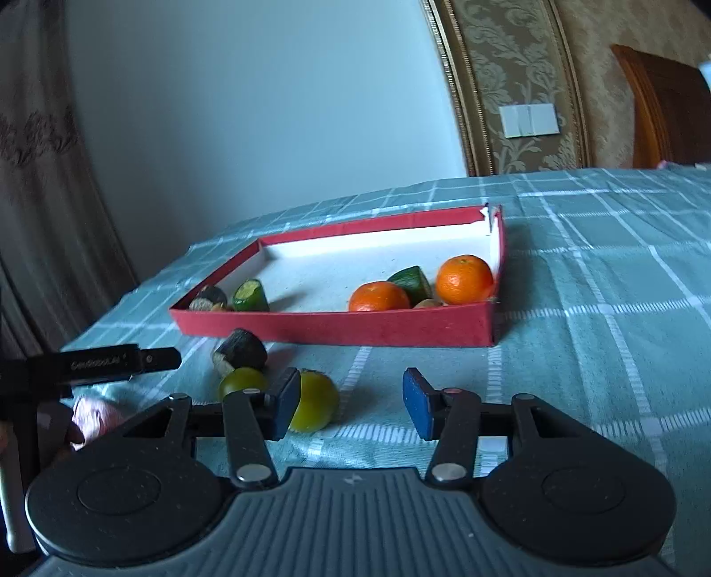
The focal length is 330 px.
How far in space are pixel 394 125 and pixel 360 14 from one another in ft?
1.153

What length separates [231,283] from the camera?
1.305 ft

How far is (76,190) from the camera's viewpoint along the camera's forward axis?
0.832 meters

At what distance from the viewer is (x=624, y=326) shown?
0.549 ft

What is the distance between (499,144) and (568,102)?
271 mm

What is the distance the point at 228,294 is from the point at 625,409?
1.306 ft

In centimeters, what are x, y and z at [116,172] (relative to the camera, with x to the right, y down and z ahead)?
(-84.2, -44.4, 90.3)

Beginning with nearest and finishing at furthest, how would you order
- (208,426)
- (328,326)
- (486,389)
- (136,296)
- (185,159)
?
(208,426) → (486,389) → (328,326) → (136,296) → (185,159)

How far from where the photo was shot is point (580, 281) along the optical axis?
0.224 meters

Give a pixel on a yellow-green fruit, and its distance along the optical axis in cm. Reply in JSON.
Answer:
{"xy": [317, 401], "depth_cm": 17.0}

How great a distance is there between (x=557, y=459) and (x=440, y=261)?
273 mm

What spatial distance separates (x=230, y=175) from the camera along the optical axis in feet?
3.015

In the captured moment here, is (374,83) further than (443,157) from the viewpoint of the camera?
No

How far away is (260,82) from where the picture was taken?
0.782 m

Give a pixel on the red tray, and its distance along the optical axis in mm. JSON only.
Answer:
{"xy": [337, 328], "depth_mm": 231}

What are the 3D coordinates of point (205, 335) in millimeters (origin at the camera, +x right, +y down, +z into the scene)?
(-148, 39, 310)

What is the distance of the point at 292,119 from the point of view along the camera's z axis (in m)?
0.832

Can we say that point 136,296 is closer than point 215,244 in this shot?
Yes

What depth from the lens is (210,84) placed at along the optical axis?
78.5 centimetres
